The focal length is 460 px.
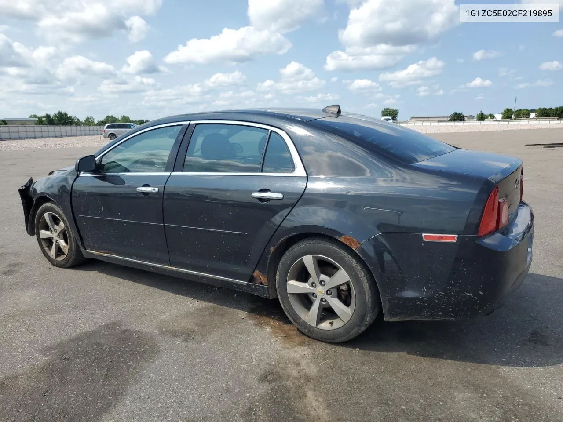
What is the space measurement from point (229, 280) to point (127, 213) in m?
1.21

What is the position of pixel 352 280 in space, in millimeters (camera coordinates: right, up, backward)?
(474, -465, -3051)

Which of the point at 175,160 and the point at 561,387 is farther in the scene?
the point at 175,160

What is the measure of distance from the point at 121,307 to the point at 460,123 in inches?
3220

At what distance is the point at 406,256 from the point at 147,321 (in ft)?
7.02

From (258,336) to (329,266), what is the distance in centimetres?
77

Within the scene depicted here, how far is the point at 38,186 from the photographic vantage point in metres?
5.01

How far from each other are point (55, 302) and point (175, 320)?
4.07ft

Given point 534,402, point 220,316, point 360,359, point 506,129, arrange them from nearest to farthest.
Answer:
1. point 534,402
2. point 360,359
3. point 220,316
4. point 506,129

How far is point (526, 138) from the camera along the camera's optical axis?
2742 centimetres

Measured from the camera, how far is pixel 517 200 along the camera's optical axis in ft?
10.8

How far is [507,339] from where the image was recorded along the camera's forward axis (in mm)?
3262

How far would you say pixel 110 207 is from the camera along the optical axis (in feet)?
14.0

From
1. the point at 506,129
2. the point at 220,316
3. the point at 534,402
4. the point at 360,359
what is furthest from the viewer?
the point at 506,129

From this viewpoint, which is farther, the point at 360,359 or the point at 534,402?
the point at 360,359

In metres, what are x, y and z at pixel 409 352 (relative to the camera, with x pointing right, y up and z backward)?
(0.88, -0.97, -3.14)

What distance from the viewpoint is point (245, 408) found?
2.58m

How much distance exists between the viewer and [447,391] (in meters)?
2.68

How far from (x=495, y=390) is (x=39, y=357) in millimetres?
2982

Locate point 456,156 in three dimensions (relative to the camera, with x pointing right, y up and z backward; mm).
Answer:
(1323, 410, -3453)

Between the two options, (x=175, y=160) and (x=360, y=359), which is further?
(x=175, y=160)

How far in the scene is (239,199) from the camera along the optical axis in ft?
11.3

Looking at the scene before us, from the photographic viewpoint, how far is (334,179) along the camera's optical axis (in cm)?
312
